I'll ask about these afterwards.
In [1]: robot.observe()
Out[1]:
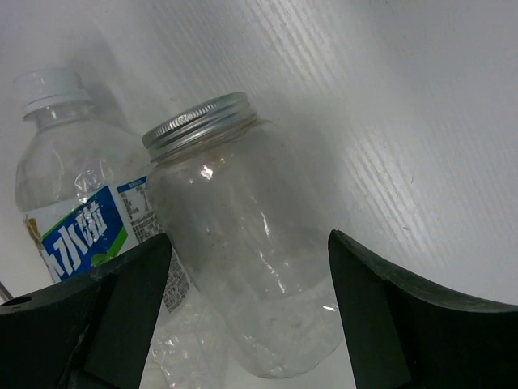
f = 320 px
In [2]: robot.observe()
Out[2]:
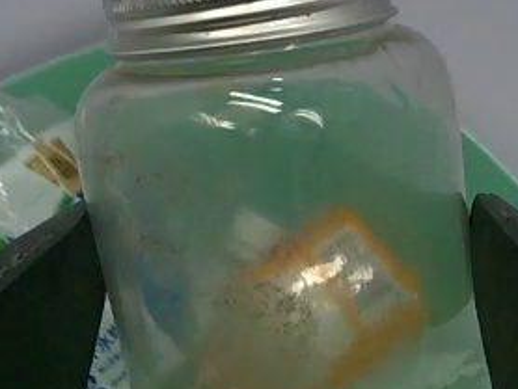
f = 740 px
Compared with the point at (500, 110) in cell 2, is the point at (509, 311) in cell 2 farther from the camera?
no
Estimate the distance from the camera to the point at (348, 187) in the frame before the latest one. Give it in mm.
183
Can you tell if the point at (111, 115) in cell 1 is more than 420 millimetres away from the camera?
no
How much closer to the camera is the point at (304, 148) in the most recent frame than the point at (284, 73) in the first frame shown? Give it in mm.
59
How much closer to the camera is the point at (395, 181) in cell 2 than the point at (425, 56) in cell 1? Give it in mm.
42
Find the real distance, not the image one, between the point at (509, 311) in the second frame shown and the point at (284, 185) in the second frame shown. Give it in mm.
41
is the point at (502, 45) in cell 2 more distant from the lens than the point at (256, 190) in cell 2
yes
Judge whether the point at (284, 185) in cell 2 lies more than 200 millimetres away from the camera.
no
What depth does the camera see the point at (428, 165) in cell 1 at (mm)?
174
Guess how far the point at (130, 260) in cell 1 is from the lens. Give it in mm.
106
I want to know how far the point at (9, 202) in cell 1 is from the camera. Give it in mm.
217
